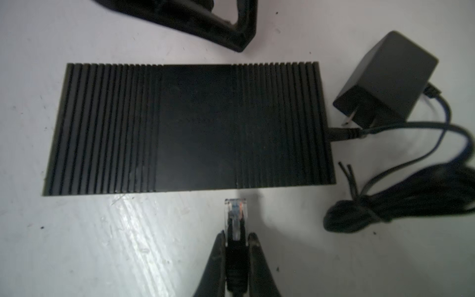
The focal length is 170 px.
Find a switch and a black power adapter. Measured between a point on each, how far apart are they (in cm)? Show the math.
Switch: at (190, 129), depth ≈ 11.0 cm
Black power adapter: at (385, 77), depth ≈ 9.9 cm
Gap across the image ≈ 12.2 cm
Depth gap = 11.0 - 9.9 = 1.1 cm
Total distance = sqrt(gap across the image^2 + depth gap^2) = sqrt(12.2^2 + 1.1^2) = 12.2 cm
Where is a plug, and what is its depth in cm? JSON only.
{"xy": [235, 213], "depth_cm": 8.9}
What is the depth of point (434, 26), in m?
0.14
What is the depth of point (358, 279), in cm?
9.9
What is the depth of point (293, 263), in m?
0.10
